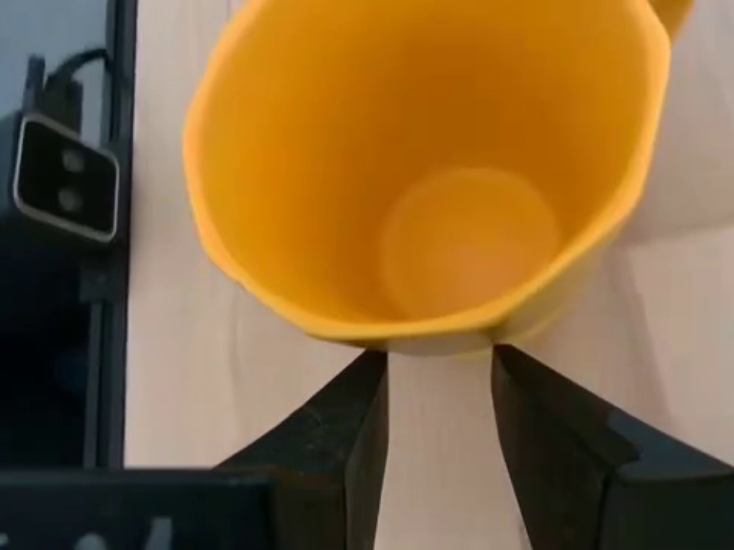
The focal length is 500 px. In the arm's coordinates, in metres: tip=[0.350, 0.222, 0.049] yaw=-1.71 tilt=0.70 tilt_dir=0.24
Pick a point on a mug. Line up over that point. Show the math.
Mug: pixel (421, 132)
Where the gripper would land: (445, 361)
Offset right in the image ≈ -0.009 m
Offset up in the image ≈ 0.068 m
Image right, in the arm's axes = (cos(yaw), sin(yaw)) = (cos(-1.71), sin(-1.71)) = (-0.139, -0.990)
Image up, in the arm's axes = (-sin(yaw), cos(yaw)) = (0.990, -0.139)
Move = offset right · image right + offset up · image up = -0.009 · (-0.139, -0.990) + 0.068 · (0.990, -0.139) = (0.069, -0.001) m
New position = tip + move = (0.350, 0.222) + (0.069, -0.001) = (0.419, 0.221) m
Distance to move = √(0.069² + (-0.001)²) = 0.069 m
Lined up before moving (within 0.02 m)? 0.069 ≥ 0.02, so no
